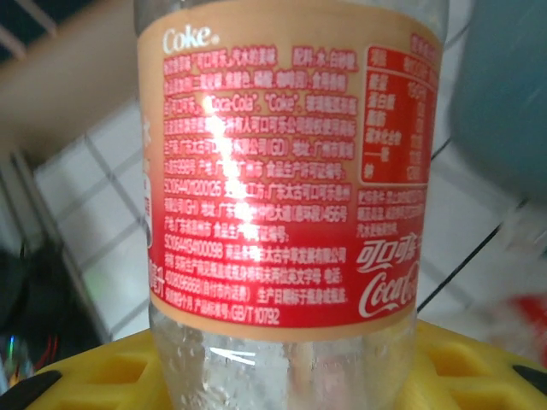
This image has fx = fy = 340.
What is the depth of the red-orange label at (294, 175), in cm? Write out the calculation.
Actual size ≈ 4.5 cm
Edges: (287, 28), (302, 328)
Size in pixels = √((302 − 287)² + (328 − 28)²) = 300 px
Depth = focal length × actual size / size in pixels = 340 × 4.5 / 300 = 5.1 cm
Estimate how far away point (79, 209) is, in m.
0.47
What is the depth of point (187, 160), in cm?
5.5
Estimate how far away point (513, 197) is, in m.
0.34
